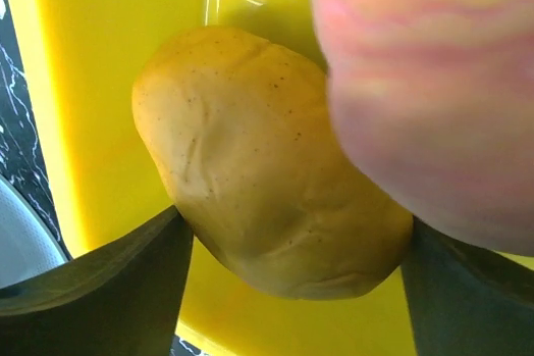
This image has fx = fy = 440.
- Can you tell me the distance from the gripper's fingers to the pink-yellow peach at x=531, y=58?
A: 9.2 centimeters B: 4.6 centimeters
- A
